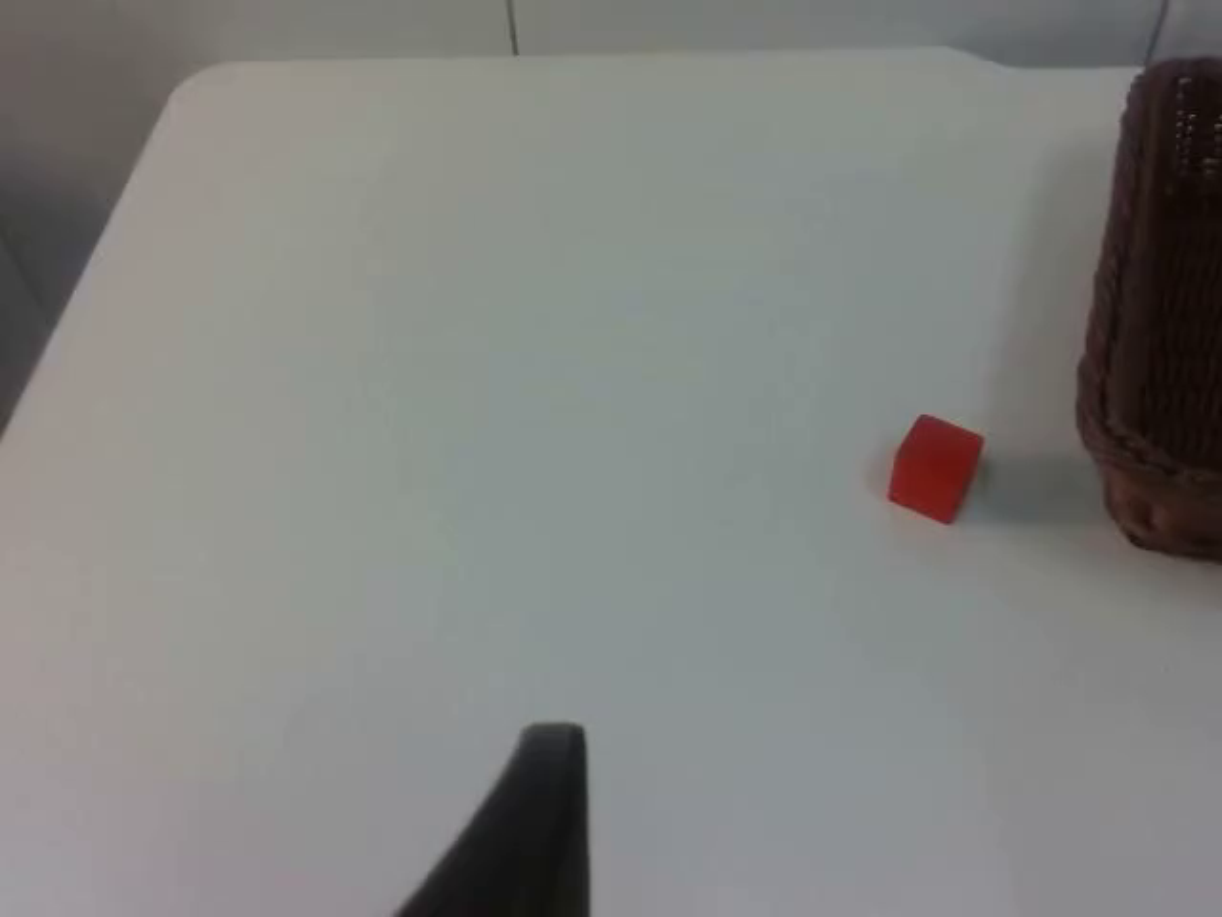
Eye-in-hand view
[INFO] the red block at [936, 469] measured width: 32 millimetres
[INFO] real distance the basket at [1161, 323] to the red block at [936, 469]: 165 millimetres
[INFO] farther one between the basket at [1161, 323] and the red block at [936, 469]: the basket
